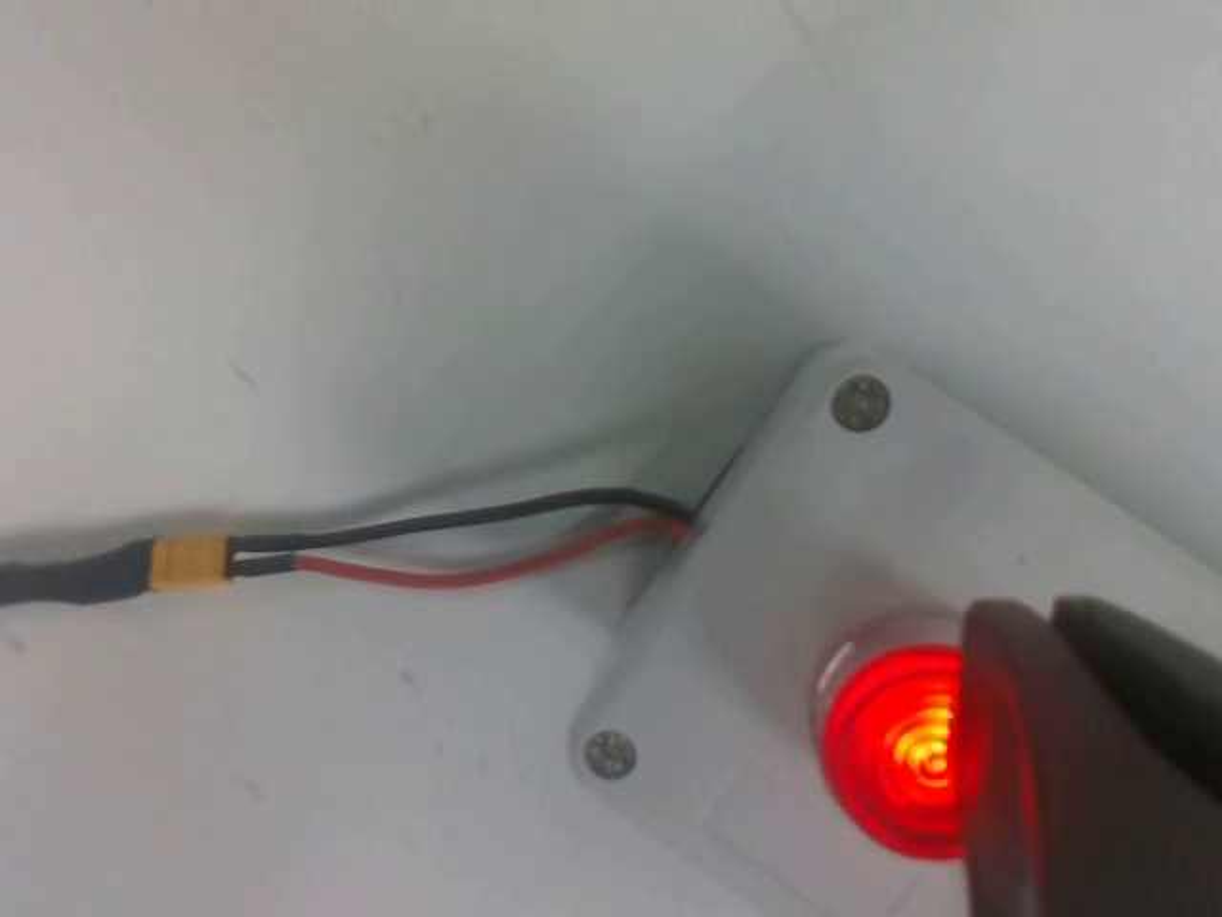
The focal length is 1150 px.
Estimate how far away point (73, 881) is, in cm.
25.5
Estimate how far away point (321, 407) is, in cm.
23.3
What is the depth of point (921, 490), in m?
0.15
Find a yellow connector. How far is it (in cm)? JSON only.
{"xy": [193, 562], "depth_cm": 23.3}
